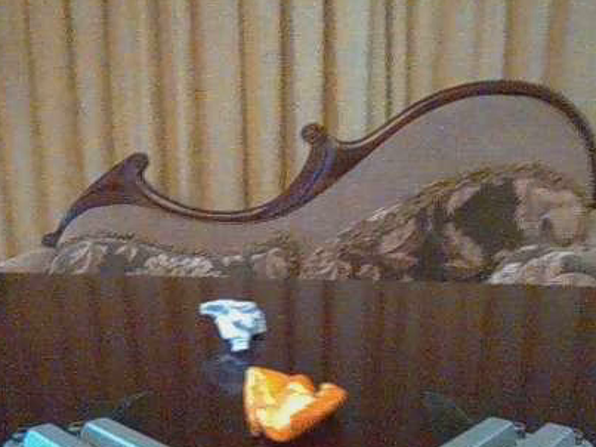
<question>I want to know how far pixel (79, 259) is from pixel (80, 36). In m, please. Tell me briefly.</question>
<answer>Roughly 1.16 m.</answer>
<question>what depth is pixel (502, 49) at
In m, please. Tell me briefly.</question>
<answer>2.18 m.</answer>
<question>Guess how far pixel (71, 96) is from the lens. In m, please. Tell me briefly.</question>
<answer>Depth: 2.37 m.</answer>
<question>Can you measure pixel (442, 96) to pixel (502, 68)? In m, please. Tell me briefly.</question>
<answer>Somewhere around 0.60 m.</answer>
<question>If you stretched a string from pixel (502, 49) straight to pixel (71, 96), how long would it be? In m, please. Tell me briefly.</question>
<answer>The distance is about 1.68 m.</answer>
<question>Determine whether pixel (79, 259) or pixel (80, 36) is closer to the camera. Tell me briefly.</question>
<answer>Closer: pixel (79, 259)</answer>
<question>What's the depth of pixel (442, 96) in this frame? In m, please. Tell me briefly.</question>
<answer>Approximately 1.72 m.</answer>
